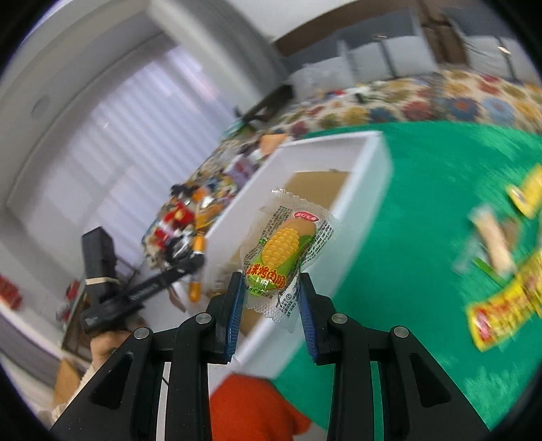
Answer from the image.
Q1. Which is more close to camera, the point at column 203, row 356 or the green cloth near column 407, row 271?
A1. The point at column 203, row 356.

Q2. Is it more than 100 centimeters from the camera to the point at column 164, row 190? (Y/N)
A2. Y.

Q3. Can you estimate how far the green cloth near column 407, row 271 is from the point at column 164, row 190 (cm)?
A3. 301.8 centimeters.

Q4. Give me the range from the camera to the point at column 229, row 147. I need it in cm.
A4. 137.7 centimeters.

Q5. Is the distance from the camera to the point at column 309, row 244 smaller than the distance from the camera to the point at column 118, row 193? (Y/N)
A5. Y.

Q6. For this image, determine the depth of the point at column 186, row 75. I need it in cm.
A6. 244.8 centimeters.

